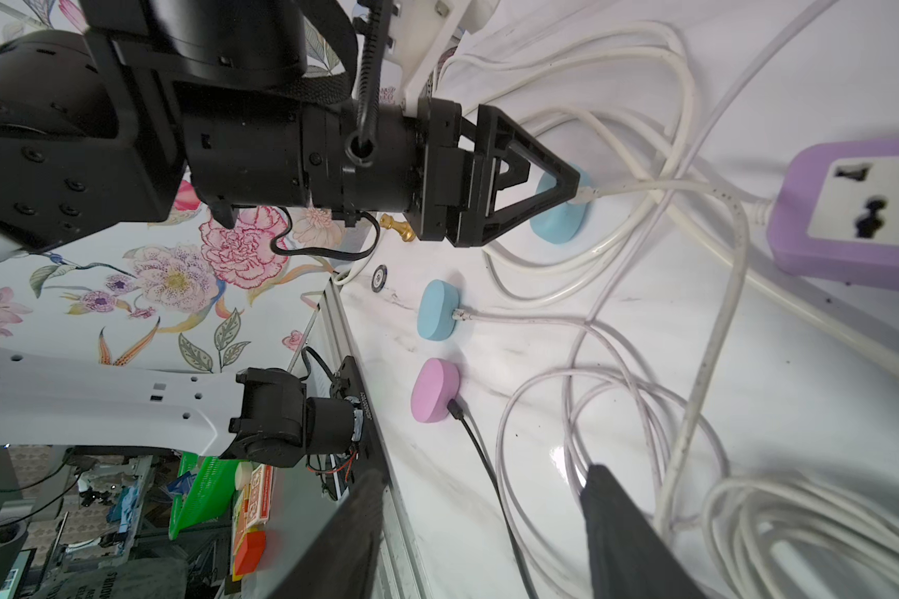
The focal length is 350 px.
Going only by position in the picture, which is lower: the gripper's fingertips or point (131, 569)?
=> point (131, 569)
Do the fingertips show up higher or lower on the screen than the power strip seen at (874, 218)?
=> lower
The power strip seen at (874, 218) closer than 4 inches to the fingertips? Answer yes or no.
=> no
